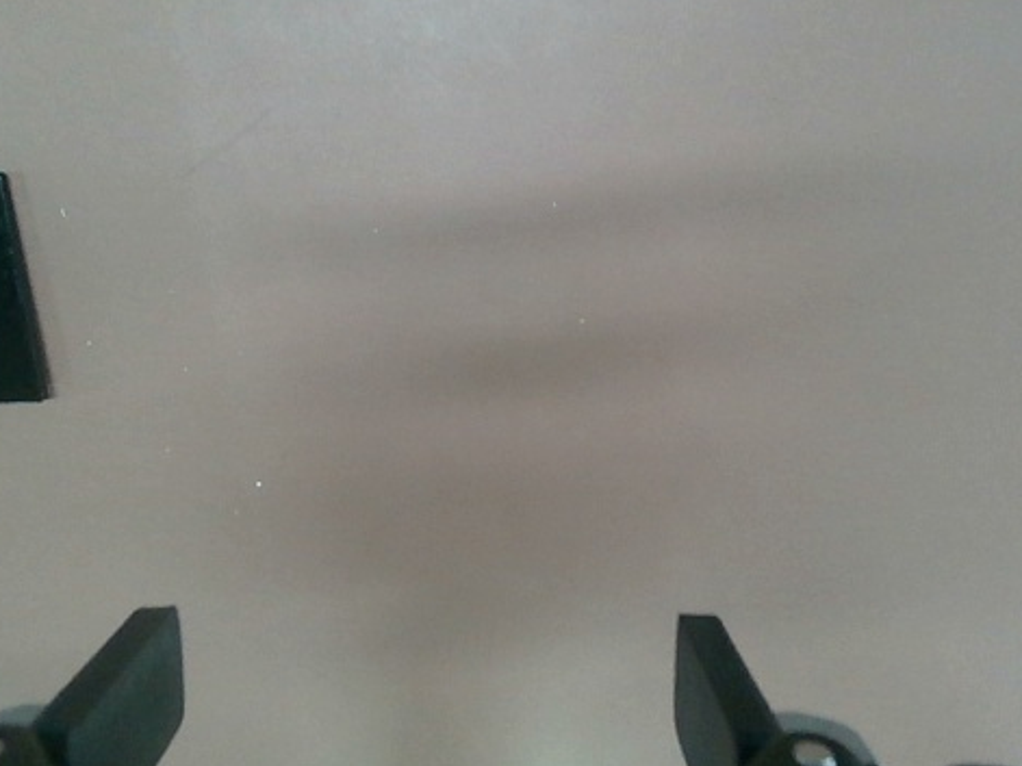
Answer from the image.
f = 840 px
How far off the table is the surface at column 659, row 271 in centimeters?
~0.0 cm

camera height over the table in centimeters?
~54.7 cm

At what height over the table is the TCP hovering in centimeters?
~40.6 cm

